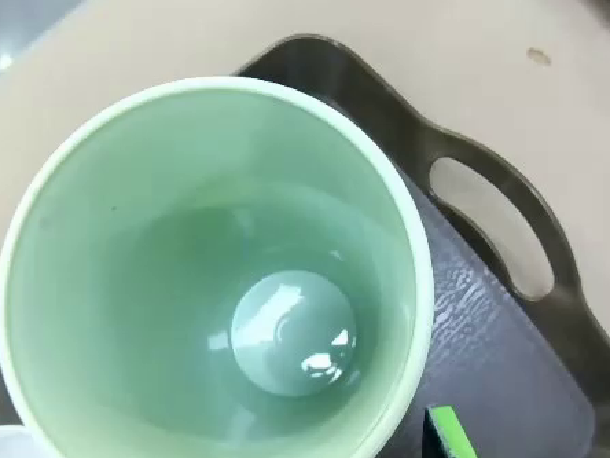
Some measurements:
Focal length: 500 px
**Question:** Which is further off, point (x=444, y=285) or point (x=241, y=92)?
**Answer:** point (x=444, y=285)

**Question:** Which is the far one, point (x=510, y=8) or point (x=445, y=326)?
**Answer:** point (x=510, y=8)

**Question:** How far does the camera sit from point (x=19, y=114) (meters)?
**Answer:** 0.262 m

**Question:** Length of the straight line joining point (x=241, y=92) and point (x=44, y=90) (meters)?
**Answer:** 0.234 m

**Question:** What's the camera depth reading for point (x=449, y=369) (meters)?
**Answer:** 0.234 m

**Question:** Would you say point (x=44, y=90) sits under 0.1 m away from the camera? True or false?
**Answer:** false

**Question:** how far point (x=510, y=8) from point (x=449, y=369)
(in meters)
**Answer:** 0.230 m

